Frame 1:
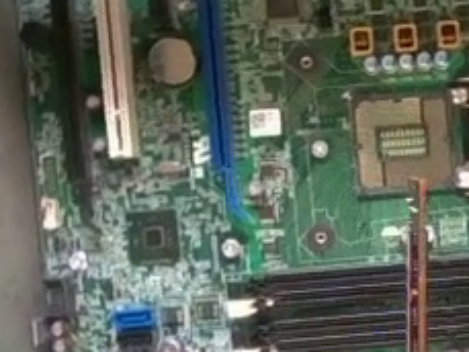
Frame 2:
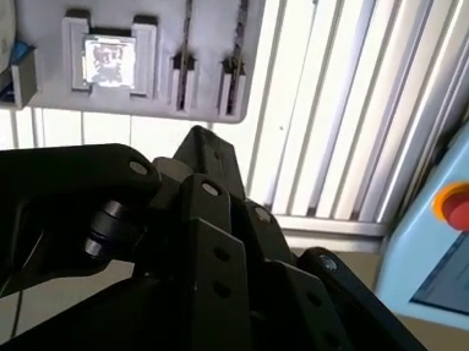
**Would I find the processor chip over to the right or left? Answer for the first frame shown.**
Right.

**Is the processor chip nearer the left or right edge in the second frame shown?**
Left.

